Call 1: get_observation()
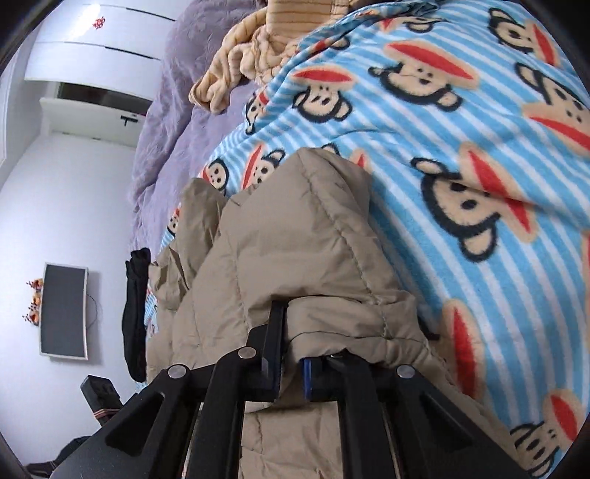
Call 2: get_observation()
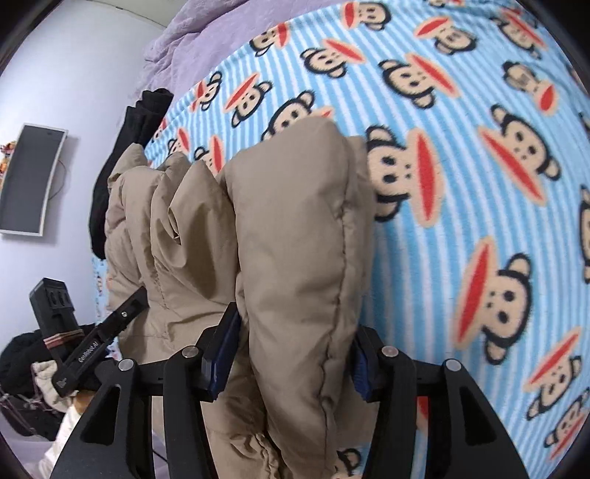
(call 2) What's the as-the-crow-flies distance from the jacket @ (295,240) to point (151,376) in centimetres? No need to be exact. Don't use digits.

Seven centimetres.

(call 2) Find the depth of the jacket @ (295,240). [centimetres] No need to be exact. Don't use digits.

Eight centimetres.

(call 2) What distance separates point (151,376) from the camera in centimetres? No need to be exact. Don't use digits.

Six centimetres.

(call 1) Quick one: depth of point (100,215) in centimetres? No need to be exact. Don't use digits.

One hundred sixty centimetres.

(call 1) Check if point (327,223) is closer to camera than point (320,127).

Yes.

